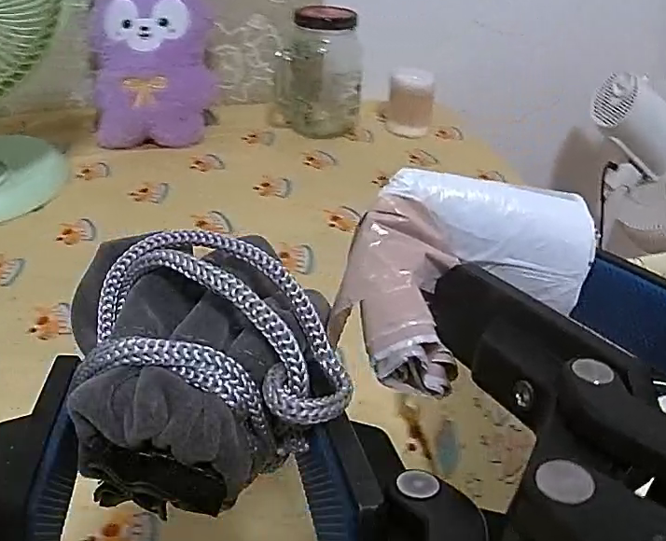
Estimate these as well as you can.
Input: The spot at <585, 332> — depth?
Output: around 0.092 m
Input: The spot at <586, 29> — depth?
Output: around 0.795 m
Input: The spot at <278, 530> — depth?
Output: around 0.271 m
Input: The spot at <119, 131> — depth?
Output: around 0.573 m
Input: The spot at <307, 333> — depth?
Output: around 0.104 m
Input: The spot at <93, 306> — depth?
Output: around 0.108 m
